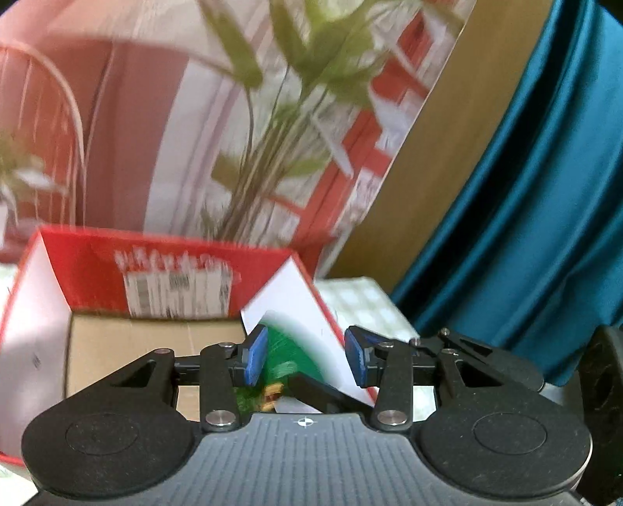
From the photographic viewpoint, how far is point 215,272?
0.32m

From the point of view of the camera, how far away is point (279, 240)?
0.55 meters

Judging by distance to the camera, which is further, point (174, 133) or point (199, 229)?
point (199, 229)

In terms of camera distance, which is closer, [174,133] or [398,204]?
[174,133]

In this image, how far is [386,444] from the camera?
50mm

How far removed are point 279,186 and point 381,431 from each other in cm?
46.1

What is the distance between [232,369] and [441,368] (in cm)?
6.5

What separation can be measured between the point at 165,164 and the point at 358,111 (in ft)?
1.01

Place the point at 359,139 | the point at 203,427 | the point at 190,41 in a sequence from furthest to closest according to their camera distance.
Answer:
the point at 359,139, the point at 190,41, the point at 203,427

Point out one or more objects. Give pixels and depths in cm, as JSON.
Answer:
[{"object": "open red box", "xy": [97, 273], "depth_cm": 24.8}]

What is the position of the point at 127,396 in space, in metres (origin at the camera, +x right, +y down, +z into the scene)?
(-0.047, 0.036, 0.059)

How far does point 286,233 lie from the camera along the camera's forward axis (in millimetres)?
546

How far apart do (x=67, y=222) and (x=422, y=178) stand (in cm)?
67.5

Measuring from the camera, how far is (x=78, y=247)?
0.22 m

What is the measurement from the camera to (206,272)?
31.2cm

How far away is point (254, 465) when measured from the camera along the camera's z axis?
0.148 feet

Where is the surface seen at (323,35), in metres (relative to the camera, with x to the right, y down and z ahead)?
(0.025, -0.307, 0.310)

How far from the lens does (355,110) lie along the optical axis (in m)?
0.41
